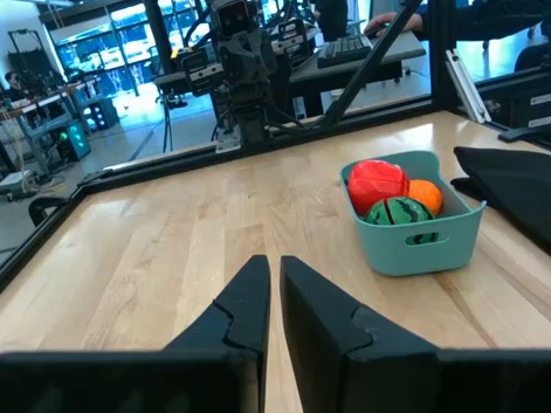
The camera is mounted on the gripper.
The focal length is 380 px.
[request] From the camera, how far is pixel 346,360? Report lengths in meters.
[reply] Relative to the camera, pixel 346,360 sits at a depth of 0.059 m.
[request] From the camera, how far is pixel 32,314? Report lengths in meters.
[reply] Relative to the camera, pixel 32,314 sits at a depth of 0.404 m.
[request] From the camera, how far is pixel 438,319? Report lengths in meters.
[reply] Relative to the camera, pixel 438,319 sits at a depth of 0.289 m.
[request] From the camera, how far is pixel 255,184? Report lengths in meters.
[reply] Relative to the camera, pixel 255,184 sits at a depth of 0.602 m.
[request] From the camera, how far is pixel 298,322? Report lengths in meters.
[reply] Relative to the camera, pixel 298,322 sits at a depth of 0.084 m.
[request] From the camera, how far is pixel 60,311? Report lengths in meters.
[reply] Relative to the camera, pixel 60,311 sits at a depth of 0.397 m.
